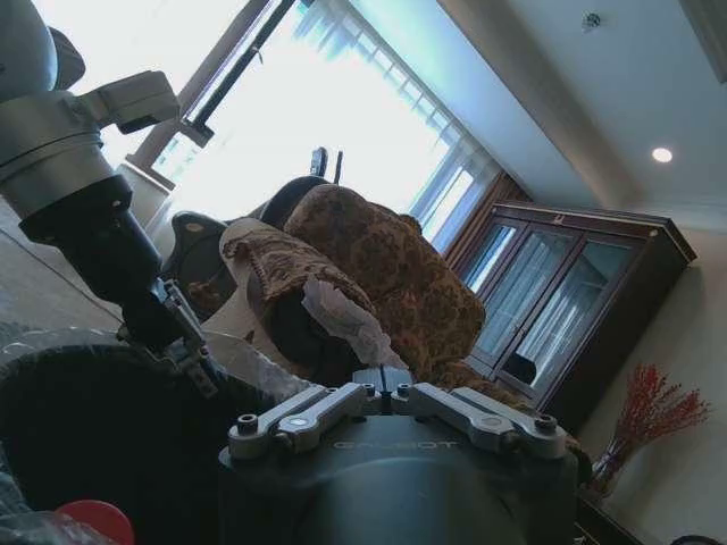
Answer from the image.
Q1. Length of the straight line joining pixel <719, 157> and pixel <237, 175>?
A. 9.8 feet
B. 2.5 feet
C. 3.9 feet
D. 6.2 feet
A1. A

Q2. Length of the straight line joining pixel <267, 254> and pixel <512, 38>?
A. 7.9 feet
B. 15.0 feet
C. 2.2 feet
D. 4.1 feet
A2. A

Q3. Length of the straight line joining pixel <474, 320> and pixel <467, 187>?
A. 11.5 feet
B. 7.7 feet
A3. B

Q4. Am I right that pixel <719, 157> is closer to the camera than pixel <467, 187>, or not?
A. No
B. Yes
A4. B

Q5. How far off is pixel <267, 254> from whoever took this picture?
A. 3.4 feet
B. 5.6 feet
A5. A

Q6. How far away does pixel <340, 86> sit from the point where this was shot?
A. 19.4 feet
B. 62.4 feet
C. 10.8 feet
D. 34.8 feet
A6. C

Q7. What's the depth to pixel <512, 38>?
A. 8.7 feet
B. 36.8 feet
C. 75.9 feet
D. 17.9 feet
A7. A

